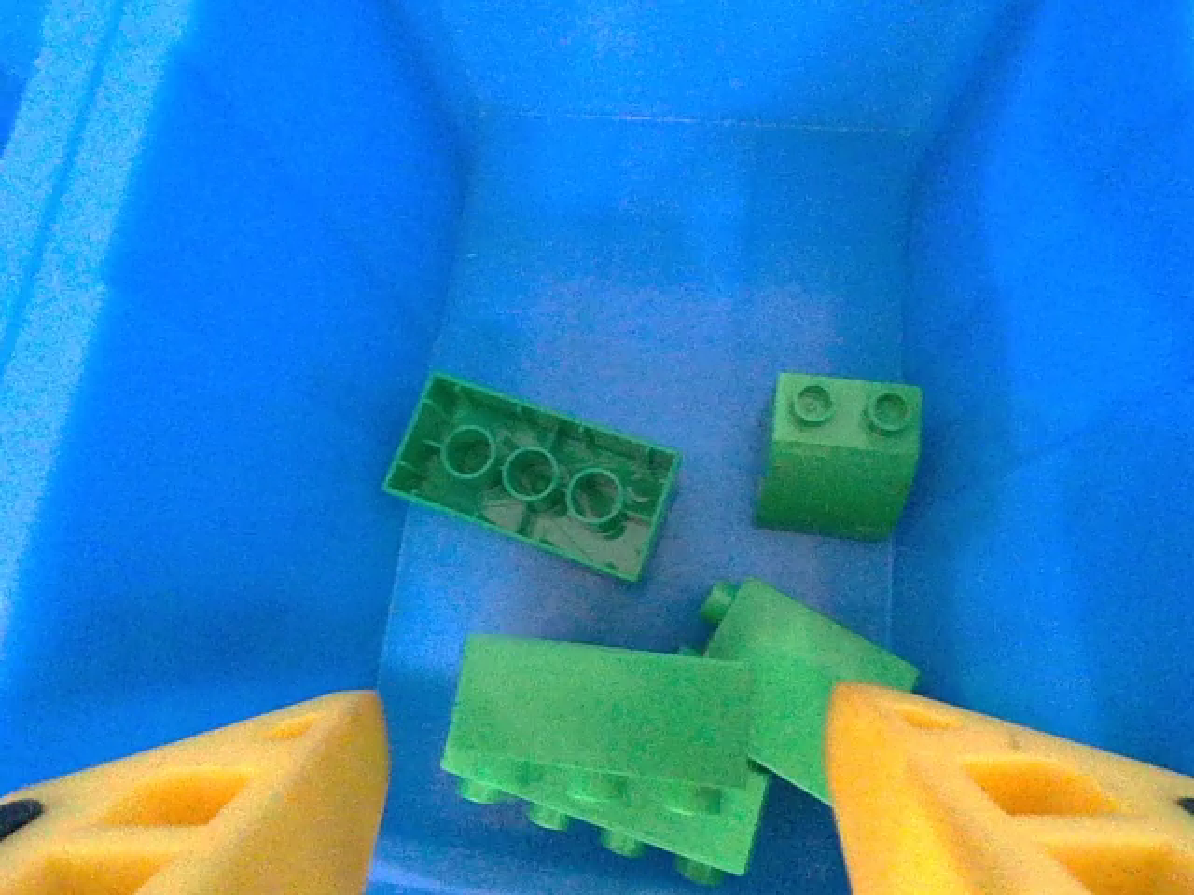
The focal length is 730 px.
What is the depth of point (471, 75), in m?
0.195
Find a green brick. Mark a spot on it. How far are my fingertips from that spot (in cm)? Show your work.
Where the fingertips would meet: pixel (607, 724), depth ≈ 9.3 cm
Green brick: pixel (603, 713), depth ≈ 13.3 cm
Forward = object depth - fingertip depth = 13.3 - 9.3 = 4.0 cm
Right of the fingertips ≈ 0.0 cm
Down from the fingertips ≈ 1.3 cm
Straight-line distance = √(forward² + right² + down²) = √(4.0² + 0.0² + 1.3²) = 4.2 cm
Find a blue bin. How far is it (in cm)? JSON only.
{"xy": [616, 213], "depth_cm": 20.5}
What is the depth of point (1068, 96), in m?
0.116
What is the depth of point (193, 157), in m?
0.106
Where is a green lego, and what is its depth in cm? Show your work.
Pixel: (566, 485)
Edge pixels: (512, 535), (553, 413)
Apparent span = √((553 - 512)² + (535 - 413)²) = 129 px
Actual span ≈ 3.0 cm
Depth = focal length · actual span / apparent span = 730 · 3.0 / 129 = 17.0 cm
